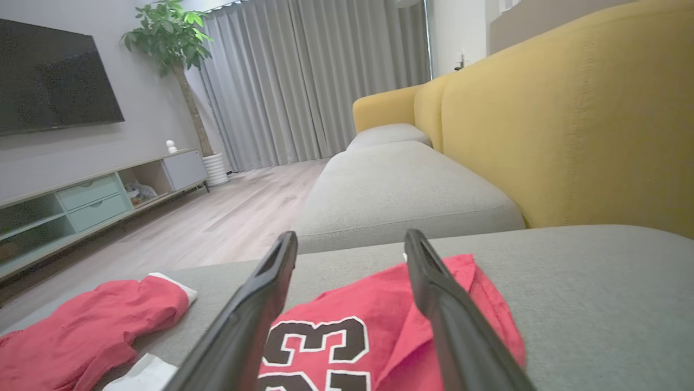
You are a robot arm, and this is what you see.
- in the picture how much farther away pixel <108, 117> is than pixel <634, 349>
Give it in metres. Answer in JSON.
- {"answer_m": 1.98}
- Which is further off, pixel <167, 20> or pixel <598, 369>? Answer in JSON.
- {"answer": "pixel <167, 20>"}
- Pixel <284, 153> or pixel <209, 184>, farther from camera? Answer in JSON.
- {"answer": "pixel <284, 153>"}
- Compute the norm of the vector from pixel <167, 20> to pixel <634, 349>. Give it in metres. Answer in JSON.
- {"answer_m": 3.74}
